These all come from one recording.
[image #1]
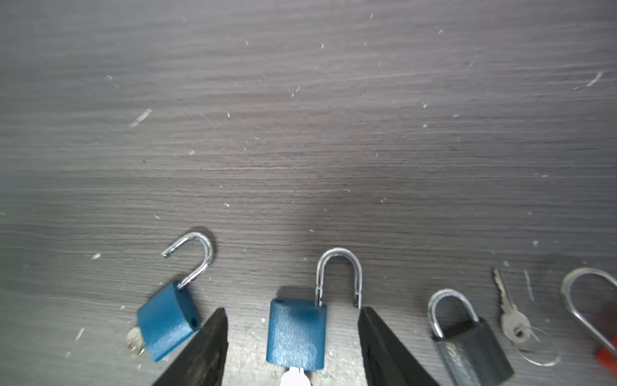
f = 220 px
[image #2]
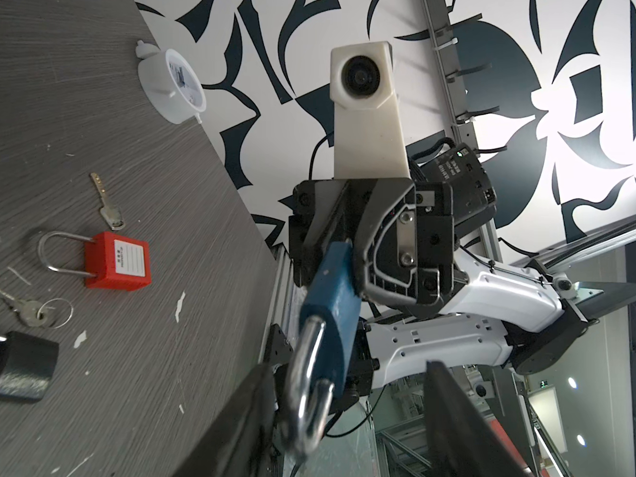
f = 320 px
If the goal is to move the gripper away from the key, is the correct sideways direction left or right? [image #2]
right

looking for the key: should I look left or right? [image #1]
right

